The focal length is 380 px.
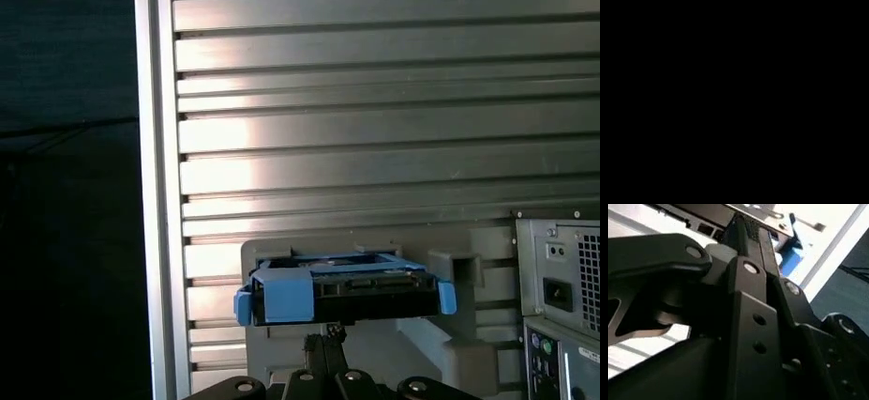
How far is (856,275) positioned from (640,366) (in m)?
1.202

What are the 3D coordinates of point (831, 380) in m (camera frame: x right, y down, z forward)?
(0.020, 0.017, 0.084)

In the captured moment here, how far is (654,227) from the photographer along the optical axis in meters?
0.361

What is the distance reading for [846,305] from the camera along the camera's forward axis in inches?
56.28

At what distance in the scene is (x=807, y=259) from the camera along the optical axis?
38.5cm

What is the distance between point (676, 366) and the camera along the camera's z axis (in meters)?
0.079

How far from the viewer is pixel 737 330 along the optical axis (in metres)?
0.087

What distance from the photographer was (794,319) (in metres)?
0.107

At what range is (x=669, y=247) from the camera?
10.8 cm

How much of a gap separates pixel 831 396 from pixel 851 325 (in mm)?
44

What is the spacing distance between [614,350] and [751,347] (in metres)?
0.406

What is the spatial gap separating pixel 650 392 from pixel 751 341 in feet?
0.084

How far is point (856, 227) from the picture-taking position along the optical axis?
0.363 m

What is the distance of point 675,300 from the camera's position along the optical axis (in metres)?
0.111

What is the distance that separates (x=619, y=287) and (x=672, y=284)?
1.9cm

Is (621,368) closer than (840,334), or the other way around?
(840,334)

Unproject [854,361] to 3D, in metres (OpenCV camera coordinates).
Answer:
(0.032, 0.016, 0.109)

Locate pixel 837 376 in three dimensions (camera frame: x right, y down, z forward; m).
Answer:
(0.022, 0.016, 0.087)

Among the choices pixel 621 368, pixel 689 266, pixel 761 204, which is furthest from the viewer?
pixel 621 368

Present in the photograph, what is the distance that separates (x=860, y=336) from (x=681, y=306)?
0.054m

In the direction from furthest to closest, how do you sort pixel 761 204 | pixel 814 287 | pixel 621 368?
1. pixel 621 368
2. pixel 814 287
3. pixel 761 204

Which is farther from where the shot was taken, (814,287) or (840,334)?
(814,287)
